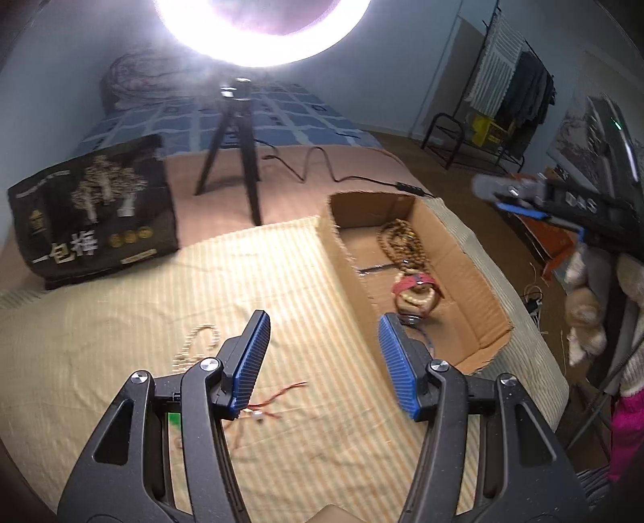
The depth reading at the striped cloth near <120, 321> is 0.192 m.
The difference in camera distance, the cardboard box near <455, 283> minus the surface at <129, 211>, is 0.110 m.
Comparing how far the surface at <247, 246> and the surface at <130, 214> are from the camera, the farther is the surface at <247, 246>.
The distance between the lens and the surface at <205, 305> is 0.237 m.
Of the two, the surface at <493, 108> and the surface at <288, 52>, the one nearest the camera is the surface at <288, 52>.
